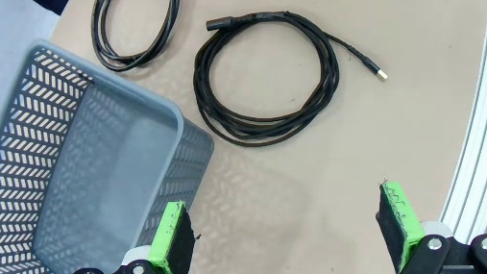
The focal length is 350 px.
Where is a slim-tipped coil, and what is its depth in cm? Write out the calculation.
Location: (198, 78)
Edges: (199, 110), (325, 33)
Apparent size = √((325 - 199)² + (110 - 33)²) = 148 px
Actual size ≈ 17.3 cm
Distance from the camera = focal length · actual size / apparent size = 350 · 17.3 / 148 = 40.9 cm
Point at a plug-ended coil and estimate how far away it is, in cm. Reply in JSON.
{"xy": [95, 21], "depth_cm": 43.2}
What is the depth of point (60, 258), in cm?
37.3
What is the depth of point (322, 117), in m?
0.392
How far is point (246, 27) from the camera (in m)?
0.423
